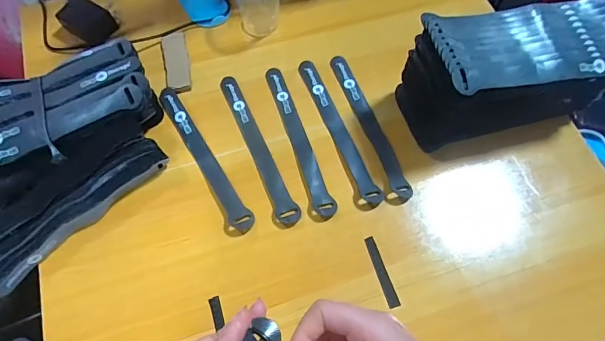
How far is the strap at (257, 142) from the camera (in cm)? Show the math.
Edge pixels: (222, 82), (293, 225)
Actual size ≈ 17.9 cm
Size in pixels = √((293 − 222)² + (225 − 82)²) = 160 px
Focal length ≈ 380 px
Depth = focal length × actual size ÷ size in pixels = 380 × 17.9 ÷ 160 = 42.5 cm
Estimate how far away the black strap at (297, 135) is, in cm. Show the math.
Edge pixels: (267, 71), (328, 218)
Actual size ≈ 18.0 cm
Size in pixels = √((328 − 267)² + (218 − 71)²) = 159 px
Depth = focal length × actual size ÷ size in pixels = 380 × 18.0 ÷ 159 = 43.0 cm
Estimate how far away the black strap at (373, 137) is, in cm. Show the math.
Edge pixels: (336, 56), (407, 200)
Actual size ≈ 18.4 cm
Size in pixels = √((407 − 336)² + (200 − 56)²) = 161 px
Depth = focal length × actual size ÷ size in pixels = 380 × 18.4 ÷ 161 = 43.4 cm
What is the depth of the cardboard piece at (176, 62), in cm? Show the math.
Edge pixels: (173, 33), (181, 92)
Actual size ≈ 7.6 cm
Size in pixels = √((181 − 173)² + (92 − 33)²) = 60 px
Depth = focal length × actual size ÷ size in pixels = 380 × 7.6 ÷ 60 = 48.1 cm
